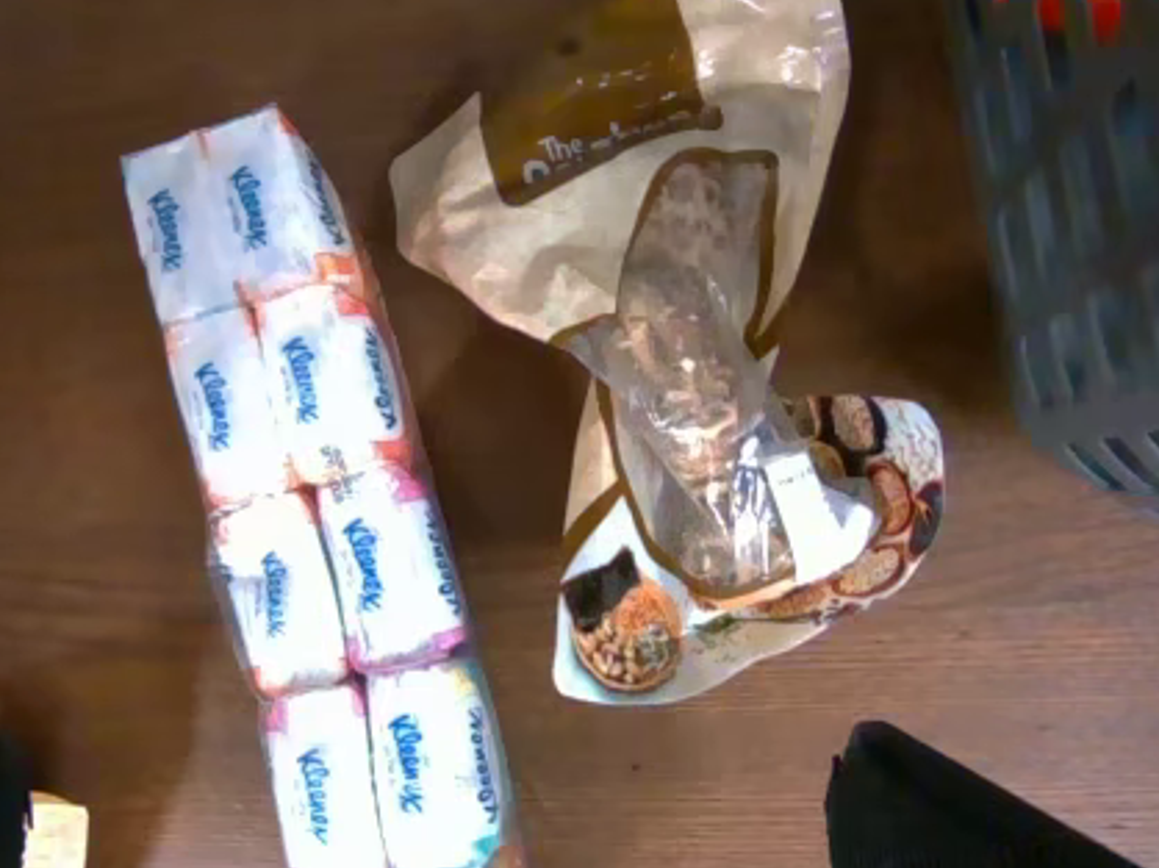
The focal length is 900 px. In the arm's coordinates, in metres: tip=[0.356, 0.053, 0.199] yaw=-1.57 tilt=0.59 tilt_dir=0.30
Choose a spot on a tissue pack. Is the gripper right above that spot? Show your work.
Tissue pack: pixel (320, 544)
Spot straight below the gripper: (554, 651)
Offset right in the image ≈ -0.065 m
Offset up in the image ≈ 0.026 m
Image right, in the arm's axes = (cos(yaw), sin(yaw)) = (cos(-1.57), sin(-1.57)) = (0.001, -1.000)
Image up, in the arm's axes = (-sin(yaw), cos(yaw)) = (1.000, 0.001)
Move = offset right × image right + offset up × image up = -0.065 × (0.001, -1.000) + 0.026 × (1.000, 0.001) = (0.026, 0.065) m
New position = tip + move = (0.356, 0.053) + (0.026, 0.065) = (0.382, 0.118) m
Distance to move = √(0.026² + 0.065²) = 0.070 m
Lined up (within 0.02 m)? 0.070 ≥ 0.02, so no
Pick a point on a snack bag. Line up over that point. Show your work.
Snack bag: pixel (705, 431)
Spot straight below the gripper: (554, 651)
Offset right in the image ≈ 0.039 m
Offset up in the image ≈ 0.057 m
Image right, in the arm's axes = (cos(yaw), sin(yaw)) = (cos(-1.57), sin(-1.57)) = (0.001, -1.000)
Image up, in the arm's axes = (-sin(yaw), cos(yaw)) = (1.000, 0.001)
Move = offset right × image right + offset up × image up = 0.039 × (0.001, -1.000) + 0.057 × (1.000, 0.001) = (0.057, -0.039) m
New position = tip + move = (0.356, 0.053) + (0.057, -0.039) = (0.413, 0.014) m
Distance to move = √(0.057² + (-0.039)²) = 0.069 m
Already lined up (within 0.02 m)? 0.069 ≥ 0.02, so no
